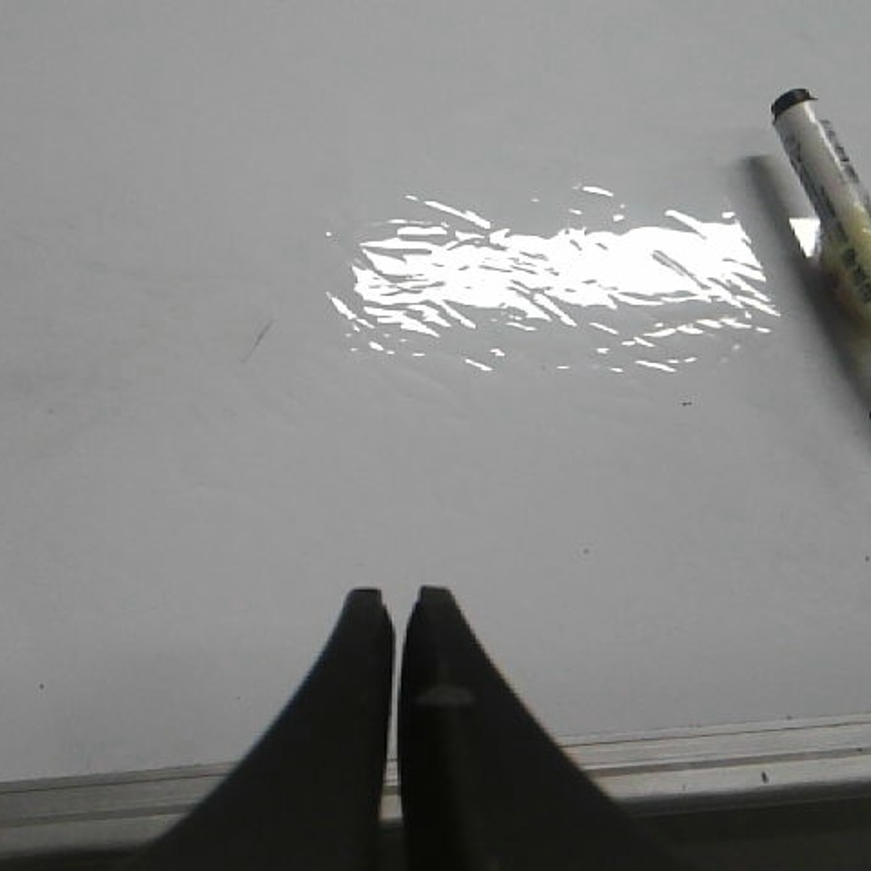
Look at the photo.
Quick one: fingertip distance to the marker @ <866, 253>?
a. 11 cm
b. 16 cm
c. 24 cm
c.
